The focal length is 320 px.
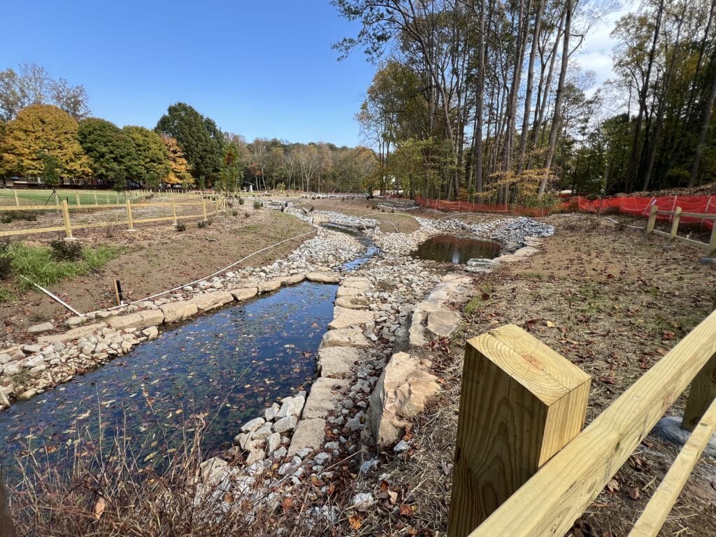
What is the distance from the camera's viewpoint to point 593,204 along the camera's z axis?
57.7 ft

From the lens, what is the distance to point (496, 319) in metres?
4.37

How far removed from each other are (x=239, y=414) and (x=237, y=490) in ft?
7.74

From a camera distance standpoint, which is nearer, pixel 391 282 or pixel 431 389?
pixel 431 389

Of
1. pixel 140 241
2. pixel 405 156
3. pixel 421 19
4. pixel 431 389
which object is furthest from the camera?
pixel 405 156

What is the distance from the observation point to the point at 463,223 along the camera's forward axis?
1977 centimetres

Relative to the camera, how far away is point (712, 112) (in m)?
19.0

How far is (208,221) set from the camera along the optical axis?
529 inches

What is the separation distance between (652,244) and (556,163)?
29.2 meters

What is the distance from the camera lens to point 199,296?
24.2 ft

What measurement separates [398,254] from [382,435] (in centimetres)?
1045

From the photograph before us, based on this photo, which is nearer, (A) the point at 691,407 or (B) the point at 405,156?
(A) the point at 691,407

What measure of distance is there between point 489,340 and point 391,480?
6.53 ft

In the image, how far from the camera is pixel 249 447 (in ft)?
11.1

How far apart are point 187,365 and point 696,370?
18.7 ft

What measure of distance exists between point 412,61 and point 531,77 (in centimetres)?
972

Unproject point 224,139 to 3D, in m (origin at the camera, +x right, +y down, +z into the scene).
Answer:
(-20.02, -19.28, 47.41)

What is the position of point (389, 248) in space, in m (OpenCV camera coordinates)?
(1.37, -0.88, 13.98)

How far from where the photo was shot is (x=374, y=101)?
31812mm

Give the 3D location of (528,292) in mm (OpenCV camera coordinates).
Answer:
(2873, 407, 5352)

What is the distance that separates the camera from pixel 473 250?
546 inches

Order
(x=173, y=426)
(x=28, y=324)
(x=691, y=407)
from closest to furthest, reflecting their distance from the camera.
(x=691, y=407) → (x=173, y=426) → (x=28, y=324)
